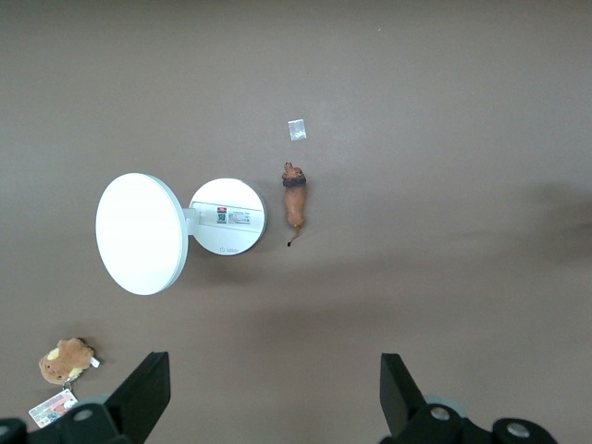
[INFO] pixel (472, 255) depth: 57 cm.
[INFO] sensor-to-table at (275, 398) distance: 60 cm.
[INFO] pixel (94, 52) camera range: 56 cm.
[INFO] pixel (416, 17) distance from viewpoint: 53 cm.
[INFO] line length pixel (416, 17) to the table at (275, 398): 65 cm.
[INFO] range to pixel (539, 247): 56 cm.
